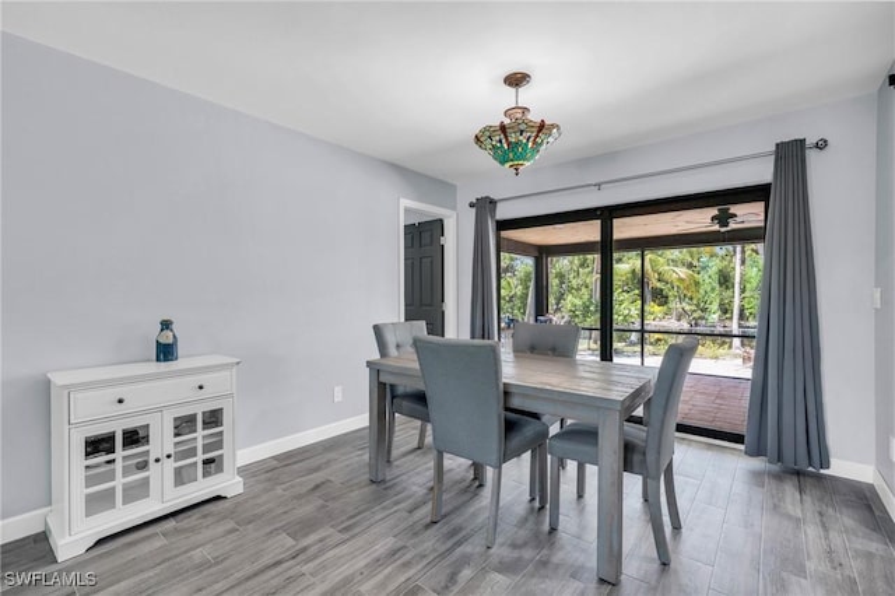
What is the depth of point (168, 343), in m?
2.47
